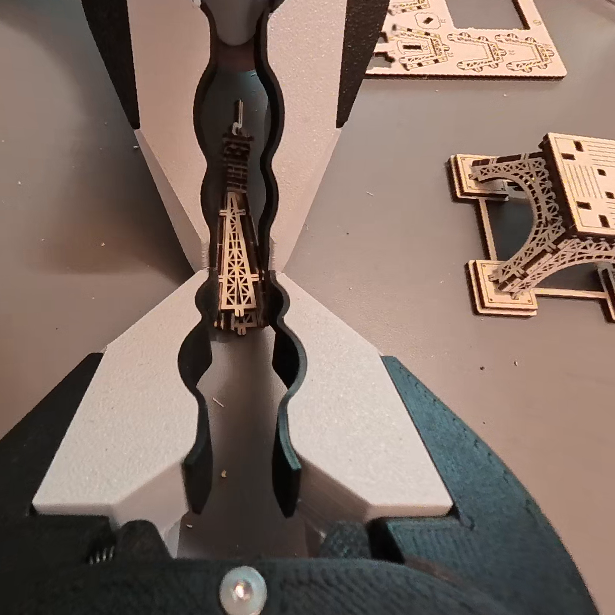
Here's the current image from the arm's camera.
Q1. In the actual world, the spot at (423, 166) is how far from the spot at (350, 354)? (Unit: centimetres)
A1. 15.2

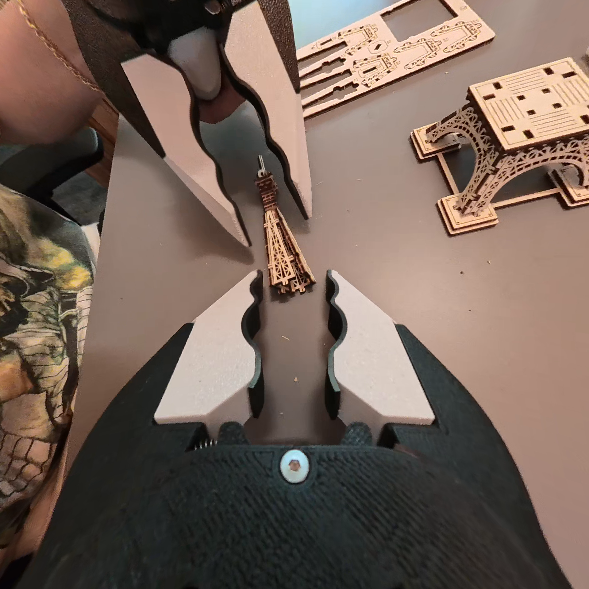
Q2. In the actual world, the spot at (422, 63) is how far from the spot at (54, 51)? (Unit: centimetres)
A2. 29.3

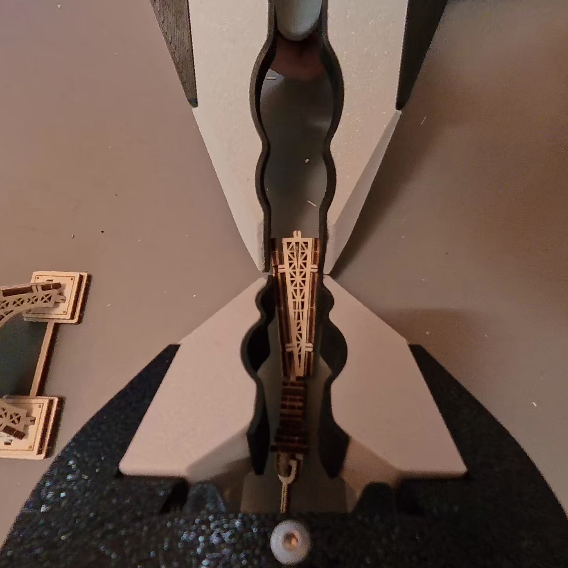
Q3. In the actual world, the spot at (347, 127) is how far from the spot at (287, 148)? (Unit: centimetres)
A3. 7.2

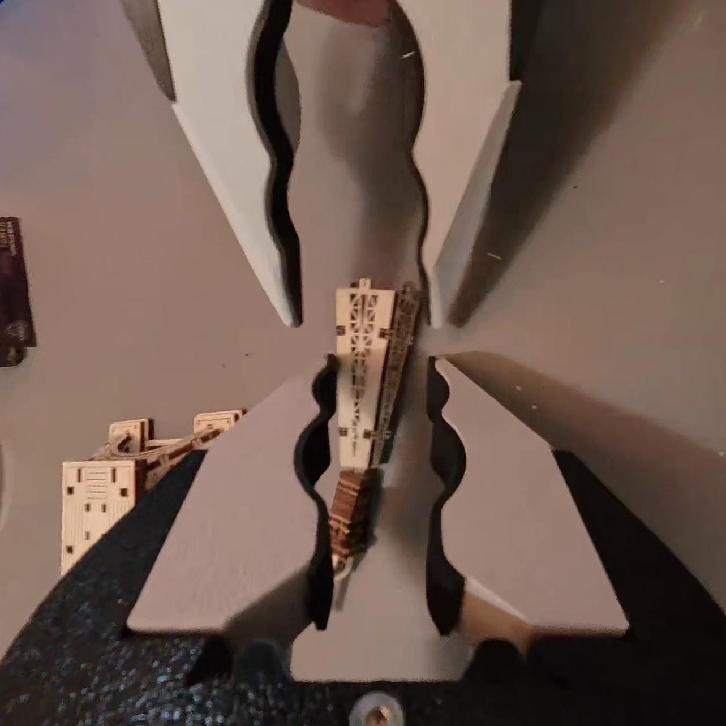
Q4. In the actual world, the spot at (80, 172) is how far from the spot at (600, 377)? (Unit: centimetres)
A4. 29.3

